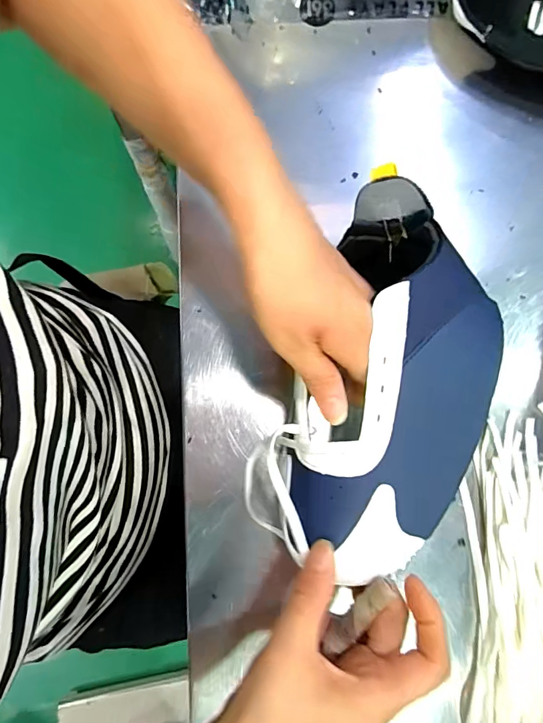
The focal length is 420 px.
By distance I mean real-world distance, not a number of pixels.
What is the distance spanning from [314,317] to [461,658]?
0.942 ft

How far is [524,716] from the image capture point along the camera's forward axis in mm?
290

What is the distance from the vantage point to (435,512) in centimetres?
24.2

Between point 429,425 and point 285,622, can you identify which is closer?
point 285,622

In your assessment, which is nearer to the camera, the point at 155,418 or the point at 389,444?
the point at 389,444

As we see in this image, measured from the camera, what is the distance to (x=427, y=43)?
406mm

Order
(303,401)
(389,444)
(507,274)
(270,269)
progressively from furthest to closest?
(507,274) > (303,401) > (389,444) > (270,269)

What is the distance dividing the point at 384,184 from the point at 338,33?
9.66 inches

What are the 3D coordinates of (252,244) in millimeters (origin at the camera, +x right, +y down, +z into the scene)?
(-9, -57, 203)

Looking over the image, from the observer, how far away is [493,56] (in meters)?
0.408

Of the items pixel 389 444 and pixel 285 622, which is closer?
pixel 285 622

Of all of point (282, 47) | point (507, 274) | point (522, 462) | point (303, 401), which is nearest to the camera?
point (303, 401)

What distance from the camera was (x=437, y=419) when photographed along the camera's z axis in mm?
247

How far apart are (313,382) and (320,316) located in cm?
4.4

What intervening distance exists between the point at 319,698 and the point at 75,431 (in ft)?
0.591

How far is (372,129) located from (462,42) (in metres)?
0.143

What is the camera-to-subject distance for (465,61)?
1.348 feet

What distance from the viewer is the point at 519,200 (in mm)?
373

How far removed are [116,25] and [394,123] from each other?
0.895 ft

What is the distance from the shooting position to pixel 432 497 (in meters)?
0.242

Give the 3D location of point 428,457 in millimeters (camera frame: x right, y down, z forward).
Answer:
(92, 56, 244)

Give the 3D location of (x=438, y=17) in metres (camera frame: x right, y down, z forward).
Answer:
(0.162, -0.335, 0.406)

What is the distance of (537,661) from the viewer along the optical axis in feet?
0.956
